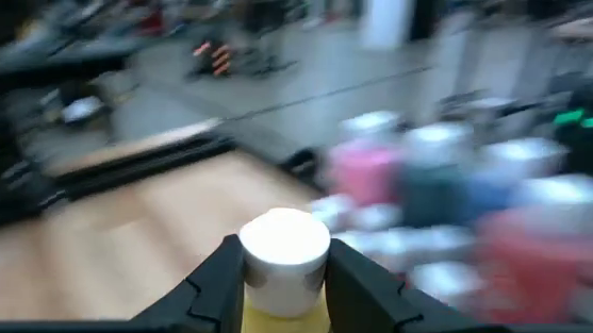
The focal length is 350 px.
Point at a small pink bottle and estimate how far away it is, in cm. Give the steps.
Pixel: (364, 157)
Edge pixels: (361, 206), (367, 114)
Size in pixels = √((367 − 361)² + (206 − 114)²) = 92 px
Actual size ≈ 7.6 cm
Depth = focal length × actual size / size in pixels = 350 × 7.6 / 92 = 28.9 cm
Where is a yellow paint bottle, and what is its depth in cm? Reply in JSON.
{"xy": [284, 237], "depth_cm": 9.9}
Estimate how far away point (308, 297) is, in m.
0.097
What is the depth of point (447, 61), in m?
4.764
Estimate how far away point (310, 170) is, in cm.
53.4
